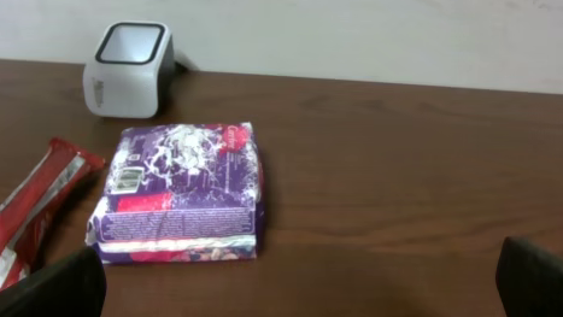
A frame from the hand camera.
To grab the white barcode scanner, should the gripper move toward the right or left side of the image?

left

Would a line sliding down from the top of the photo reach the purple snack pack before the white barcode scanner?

no

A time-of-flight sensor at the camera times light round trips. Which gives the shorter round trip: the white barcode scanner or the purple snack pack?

the purple snack pack

